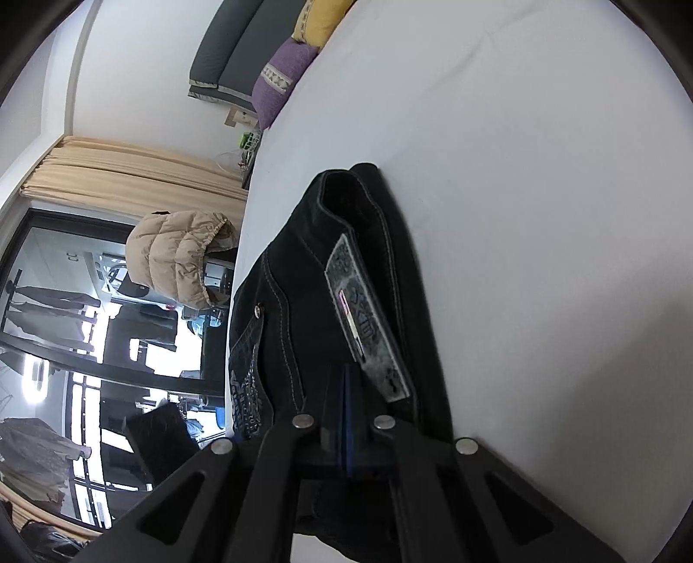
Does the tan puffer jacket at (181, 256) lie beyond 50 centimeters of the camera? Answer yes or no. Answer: yes
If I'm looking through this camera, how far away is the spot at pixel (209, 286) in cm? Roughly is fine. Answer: 153 centimeters
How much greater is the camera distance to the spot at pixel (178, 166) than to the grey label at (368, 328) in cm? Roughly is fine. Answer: 146 centimeters
